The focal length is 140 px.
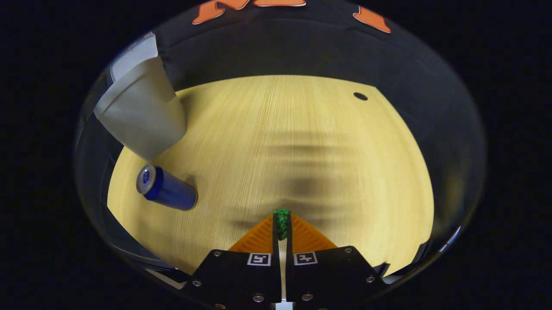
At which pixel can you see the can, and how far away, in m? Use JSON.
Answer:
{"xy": [167, 193], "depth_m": 0.149}

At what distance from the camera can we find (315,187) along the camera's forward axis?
0.755 feet

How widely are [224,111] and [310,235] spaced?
38.8cm

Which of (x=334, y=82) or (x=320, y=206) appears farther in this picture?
(x=334, y=82)

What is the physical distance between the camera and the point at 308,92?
14.91 inches

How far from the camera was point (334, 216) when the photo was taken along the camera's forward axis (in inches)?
7.89

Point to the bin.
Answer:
[140,112]

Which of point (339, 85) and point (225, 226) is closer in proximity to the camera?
point (225, 226)

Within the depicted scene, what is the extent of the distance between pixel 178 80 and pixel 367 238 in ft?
2.868

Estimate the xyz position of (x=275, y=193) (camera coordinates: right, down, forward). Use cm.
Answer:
(-0.1, 6.8, 23.0)

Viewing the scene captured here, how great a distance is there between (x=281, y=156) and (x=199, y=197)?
0.627 feet

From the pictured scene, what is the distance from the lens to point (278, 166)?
25.6 centimetres

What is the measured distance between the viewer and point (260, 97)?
1.233 feet

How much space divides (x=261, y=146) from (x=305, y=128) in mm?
109

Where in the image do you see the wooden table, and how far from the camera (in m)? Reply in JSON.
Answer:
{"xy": [302, 142], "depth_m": 0.280}

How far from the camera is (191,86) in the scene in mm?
467

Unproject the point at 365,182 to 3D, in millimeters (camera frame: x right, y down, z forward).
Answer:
(173, 52, 226)

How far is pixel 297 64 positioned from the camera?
37.8 centimetres

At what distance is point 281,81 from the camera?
0.427 m
